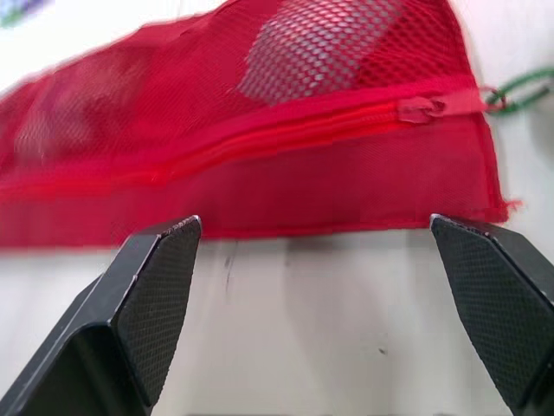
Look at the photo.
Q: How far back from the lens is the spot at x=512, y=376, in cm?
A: ~6.6 cm
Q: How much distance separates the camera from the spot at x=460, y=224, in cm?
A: ~8.3 cm
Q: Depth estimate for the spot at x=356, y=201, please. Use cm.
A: ~10.7 cm
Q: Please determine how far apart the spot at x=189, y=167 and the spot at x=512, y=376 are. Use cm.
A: ~11.8 cm
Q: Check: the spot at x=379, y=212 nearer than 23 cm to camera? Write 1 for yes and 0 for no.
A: 1
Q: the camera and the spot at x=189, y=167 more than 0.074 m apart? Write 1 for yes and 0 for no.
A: 1
